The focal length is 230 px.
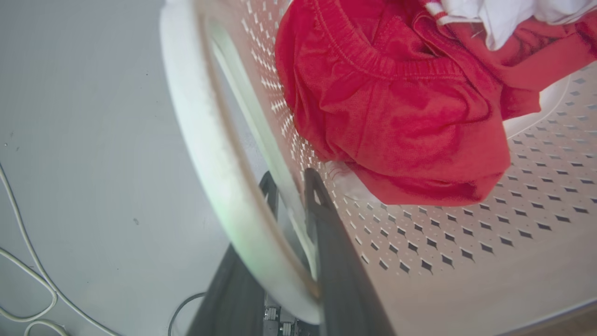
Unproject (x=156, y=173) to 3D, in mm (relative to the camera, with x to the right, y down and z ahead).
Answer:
(-259, 25, 420)

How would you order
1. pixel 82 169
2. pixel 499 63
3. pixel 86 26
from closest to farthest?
pixel 499 63 < pixel 86 26 < pixel 82 169

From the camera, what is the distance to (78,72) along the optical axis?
0.368 m

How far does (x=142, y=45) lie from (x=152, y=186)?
24.4 cm

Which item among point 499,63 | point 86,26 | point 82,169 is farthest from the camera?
point 82,169

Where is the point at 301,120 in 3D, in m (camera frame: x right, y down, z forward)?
(0.005, -0.036, 0.203)

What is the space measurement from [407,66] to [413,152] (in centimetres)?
6.8

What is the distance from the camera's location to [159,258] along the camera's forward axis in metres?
0.470

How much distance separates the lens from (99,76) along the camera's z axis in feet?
1.211

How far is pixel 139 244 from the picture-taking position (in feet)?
1.520

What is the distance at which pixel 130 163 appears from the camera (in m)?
0.413

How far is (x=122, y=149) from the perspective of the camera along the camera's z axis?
406mm

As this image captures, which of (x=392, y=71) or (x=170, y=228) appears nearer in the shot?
(x=392, y=71)

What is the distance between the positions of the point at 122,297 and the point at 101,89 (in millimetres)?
449

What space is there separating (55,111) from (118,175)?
15.2 centimetres

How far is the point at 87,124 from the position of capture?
390 millimetres

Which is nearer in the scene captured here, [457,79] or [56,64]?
[457,79]

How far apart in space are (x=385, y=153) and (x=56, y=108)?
21.22 inches

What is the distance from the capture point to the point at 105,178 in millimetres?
422

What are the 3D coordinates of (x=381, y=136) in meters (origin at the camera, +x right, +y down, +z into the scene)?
(0.065, -0.018, 0.174)

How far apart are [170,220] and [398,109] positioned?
0.454 m

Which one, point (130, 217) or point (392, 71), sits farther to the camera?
point (130, 217)

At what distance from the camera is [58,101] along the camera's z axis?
14.96 inches
